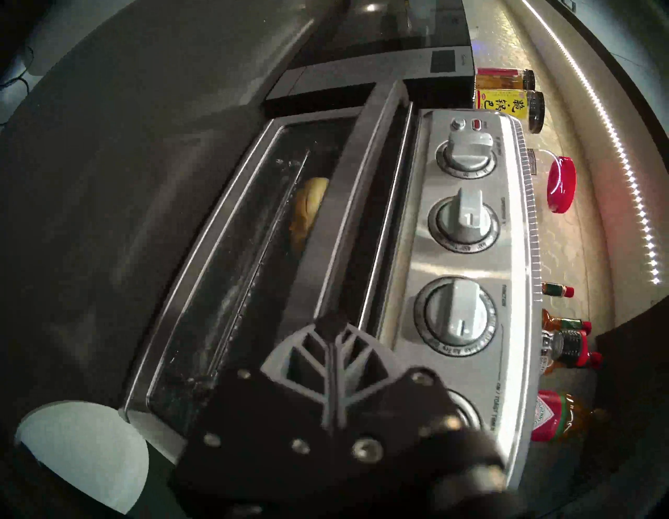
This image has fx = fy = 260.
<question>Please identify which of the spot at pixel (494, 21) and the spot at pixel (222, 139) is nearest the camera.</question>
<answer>the spot at pixel (222, 139)</answer>
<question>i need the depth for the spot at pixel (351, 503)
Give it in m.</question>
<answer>0.038 meters</answer>
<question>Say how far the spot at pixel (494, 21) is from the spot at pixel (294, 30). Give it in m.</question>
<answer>1.387 meters</answer>
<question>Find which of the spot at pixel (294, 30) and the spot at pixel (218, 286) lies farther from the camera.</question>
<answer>the spot at pixel (294, 30)</answer>
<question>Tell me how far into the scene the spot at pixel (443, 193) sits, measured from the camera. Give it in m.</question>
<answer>0.200 meters</answer>
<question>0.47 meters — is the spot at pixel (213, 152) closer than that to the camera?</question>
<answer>yes</answer>
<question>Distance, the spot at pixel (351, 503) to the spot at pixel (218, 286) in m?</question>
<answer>0.234 meters</answer>
